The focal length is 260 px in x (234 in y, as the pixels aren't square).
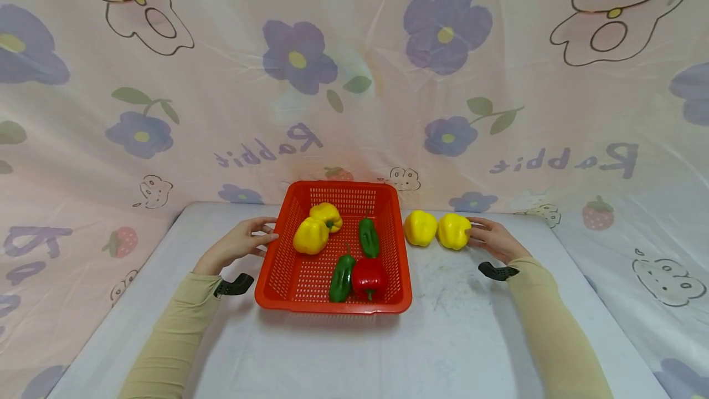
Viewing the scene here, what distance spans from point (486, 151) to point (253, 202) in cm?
60.6

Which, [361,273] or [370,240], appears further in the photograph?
[370,240]

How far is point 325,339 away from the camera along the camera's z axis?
473 mm

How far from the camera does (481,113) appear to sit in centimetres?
45.6

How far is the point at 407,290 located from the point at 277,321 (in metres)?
0.255

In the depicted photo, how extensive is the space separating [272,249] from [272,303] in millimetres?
114

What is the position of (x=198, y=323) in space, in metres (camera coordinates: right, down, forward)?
(-0.226, 0.202, 0.379)

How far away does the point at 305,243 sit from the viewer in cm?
55.5

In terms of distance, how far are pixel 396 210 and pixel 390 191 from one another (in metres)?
0.065

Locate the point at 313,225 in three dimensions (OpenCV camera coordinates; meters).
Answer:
(-0.084, 0.064, 0.559)

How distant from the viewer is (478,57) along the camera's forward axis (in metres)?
0.377

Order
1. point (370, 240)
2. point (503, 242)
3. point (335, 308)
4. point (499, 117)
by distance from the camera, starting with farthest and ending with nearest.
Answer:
1. point (370, 240)
2. point (503, 242)
3. point (499, 117)
4. point (335, 308)

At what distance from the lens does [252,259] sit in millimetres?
621

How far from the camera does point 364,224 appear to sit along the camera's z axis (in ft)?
2.092

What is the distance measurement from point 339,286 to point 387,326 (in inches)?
4.80

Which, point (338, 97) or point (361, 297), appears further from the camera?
point (361, 297)

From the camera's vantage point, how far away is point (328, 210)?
0.626 metres

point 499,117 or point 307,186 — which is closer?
point 499,117

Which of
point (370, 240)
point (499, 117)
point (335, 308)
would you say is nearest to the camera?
point (335, 308)

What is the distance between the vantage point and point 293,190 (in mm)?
626

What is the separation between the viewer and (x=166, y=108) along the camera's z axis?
475mm

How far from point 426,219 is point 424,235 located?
0.159 feet

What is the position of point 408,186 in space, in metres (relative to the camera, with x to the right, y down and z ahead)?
(0.140, -0.033, 0.655)
